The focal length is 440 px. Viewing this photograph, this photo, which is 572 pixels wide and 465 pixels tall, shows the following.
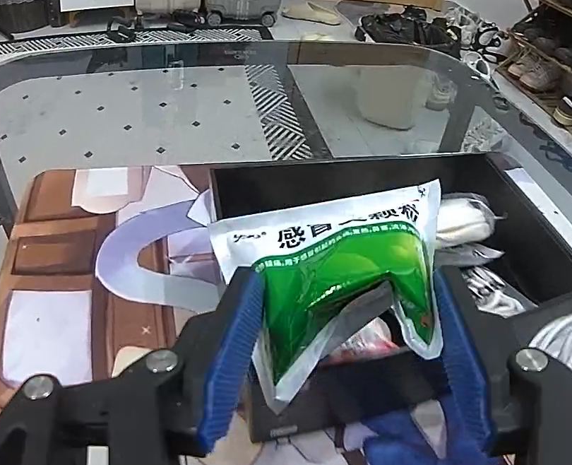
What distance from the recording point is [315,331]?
0.399 feet

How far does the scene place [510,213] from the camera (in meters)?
0.237

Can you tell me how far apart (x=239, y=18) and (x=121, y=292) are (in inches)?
69.82

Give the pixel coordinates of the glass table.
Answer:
(83, 119)

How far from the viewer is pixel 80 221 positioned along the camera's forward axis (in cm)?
28.4

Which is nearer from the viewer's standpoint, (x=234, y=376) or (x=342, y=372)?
(x=234, y=376)

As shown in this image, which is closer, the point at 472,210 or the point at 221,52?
the point at 472,210

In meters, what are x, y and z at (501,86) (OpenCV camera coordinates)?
(0.899, -0.597, 1.580)

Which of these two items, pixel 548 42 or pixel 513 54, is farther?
pixel 513 54

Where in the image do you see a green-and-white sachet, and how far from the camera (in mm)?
(344, 268), 123 mm

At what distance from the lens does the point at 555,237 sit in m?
0.206

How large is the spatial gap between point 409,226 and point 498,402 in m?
0.072

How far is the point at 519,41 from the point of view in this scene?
5.151ft

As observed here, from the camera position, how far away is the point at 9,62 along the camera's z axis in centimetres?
45.8

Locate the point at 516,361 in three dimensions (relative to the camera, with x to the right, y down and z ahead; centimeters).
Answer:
(4.4, 2.7, 7.4)

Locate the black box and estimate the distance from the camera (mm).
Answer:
(549, 239), 209 mm

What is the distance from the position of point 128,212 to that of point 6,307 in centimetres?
11.3

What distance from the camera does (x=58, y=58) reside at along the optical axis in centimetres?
48.4

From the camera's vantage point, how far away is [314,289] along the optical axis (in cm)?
12.1

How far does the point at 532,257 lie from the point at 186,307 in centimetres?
20.2
